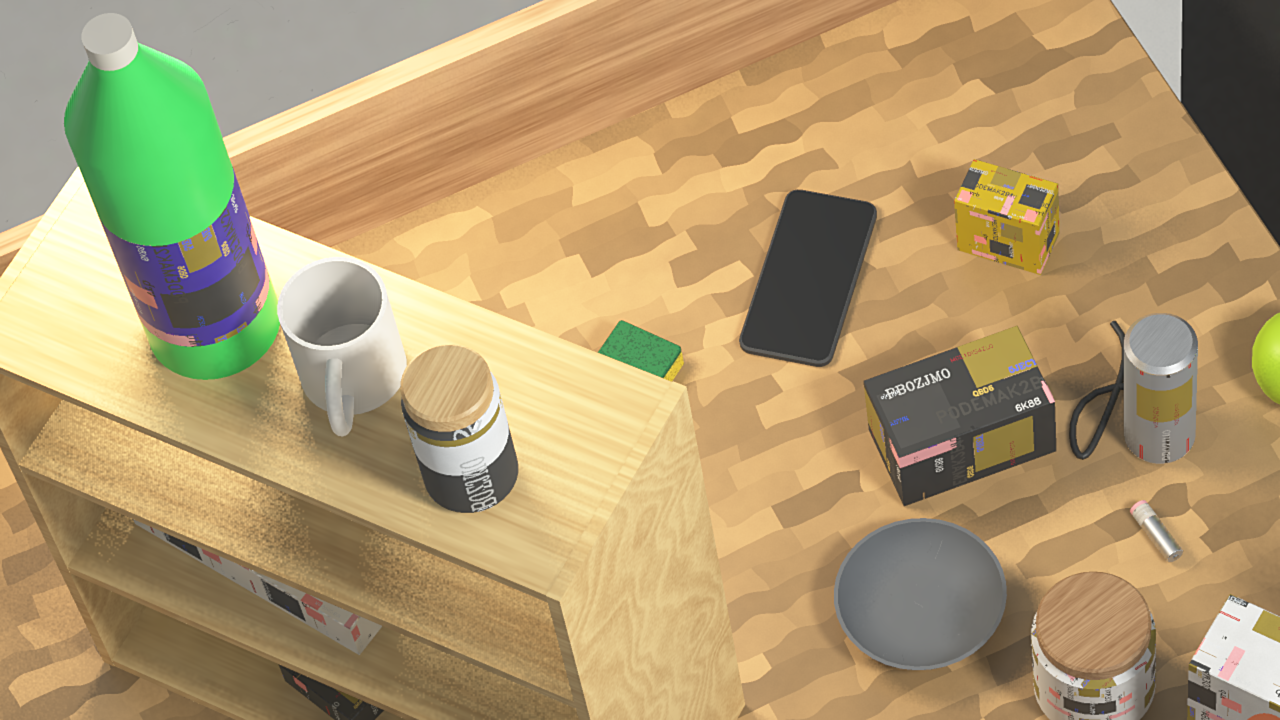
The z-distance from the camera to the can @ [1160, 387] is two hundred seventy-eight centimetres.
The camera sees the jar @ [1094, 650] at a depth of two hundred sixty-eight centimetres.
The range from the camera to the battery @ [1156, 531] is two hundred eighty-three centimetres.
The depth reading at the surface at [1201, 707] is two hundred sixty-four centimetres.
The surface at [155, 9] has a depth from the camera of four hundred twenty-two centimetres.
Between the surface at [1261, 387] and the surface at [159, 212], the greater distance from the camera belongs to the surface at [1261, 387].
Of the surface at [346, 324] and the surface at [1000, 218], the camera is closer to the surface at [346, 324].
